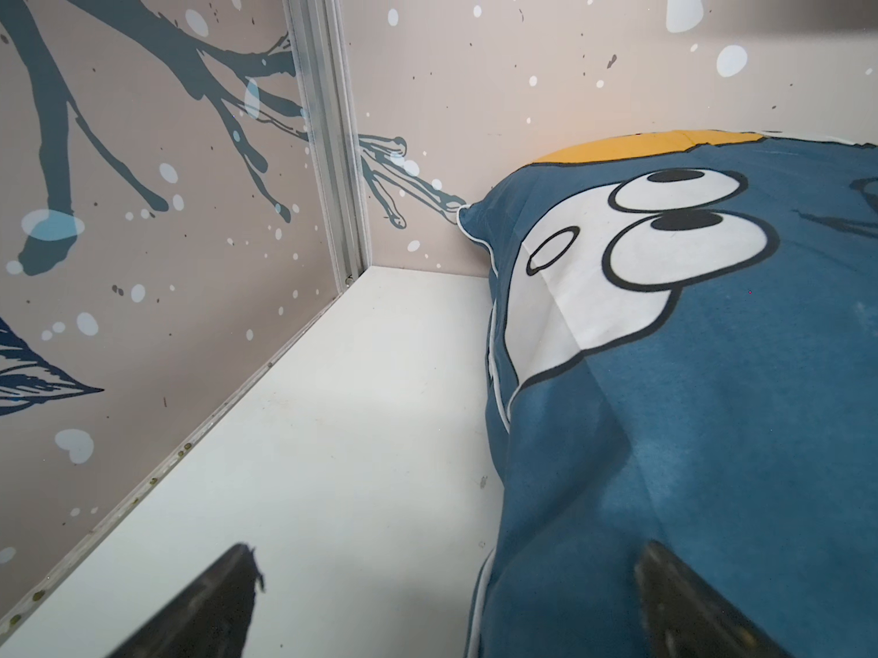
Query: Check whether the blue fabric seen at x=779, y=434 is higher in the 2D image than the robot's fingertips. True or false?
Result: True.
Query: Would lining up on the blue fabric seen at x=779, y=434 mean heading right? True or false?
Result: true
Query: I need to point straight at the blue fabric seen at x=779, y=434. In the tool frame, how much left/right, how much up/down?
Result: 8.2 cm right / 2.6 cm up.
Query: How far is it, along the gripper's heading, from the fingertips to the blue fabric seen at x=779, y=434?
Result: Roughly 1.2 cm.
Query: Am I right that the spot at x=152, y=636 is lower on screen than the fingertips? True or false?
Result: True.
